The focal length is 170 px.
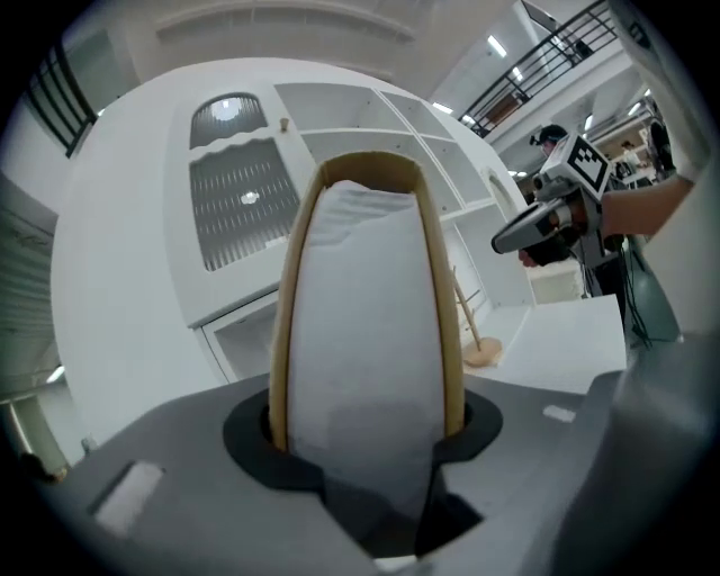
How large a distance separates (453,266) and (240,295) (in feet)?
2.65

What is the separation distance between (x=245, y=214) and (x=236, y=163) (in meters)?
0.12

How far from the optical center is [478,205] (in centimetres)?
49.9

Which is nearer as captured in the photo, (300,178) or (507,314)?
(300,178)

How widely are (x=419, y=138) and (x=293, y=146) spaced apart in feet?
1.43

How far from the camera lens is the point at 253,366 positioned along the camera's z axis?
289 millimetres

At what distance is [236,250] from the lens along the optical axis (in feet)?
0.74

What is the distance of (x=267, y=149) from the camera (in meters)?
0.26

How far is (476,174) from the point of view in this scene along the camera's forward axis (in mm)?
563

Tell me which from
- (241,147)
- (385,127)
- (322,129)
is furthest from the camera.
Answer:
(385,127)

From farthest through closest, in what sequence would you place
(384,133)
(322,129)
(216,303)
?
1. (384,133)
2. (322,129)
3. (216,303)

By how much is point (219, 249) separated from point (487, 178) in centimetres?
166.0

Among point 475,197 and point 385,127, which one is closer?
point 385,127

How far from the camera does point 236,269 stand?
0.711 ft

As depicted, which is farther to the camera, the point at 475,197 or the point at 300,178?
the point at 475,197

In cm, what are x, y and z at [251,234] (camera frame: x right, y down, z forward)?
(-17.6, -8.1, 23.6)

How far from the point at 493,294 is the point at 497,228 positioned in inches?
13.31

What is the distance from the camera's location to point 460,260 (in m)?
0.76

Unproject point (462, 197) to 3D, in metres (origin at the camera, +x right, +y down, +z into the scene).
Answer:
(0.463, -0.403, 0.660)

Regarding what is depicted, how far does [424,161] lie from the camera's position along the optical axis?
0.47 metres

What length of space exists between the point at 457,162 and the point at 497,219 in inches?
12.20

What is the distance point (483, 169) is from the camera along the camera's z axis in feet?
3.46

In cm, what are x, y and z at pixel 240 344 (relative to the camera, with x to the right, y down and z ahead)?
(-23.8, 11.7, 28.0)
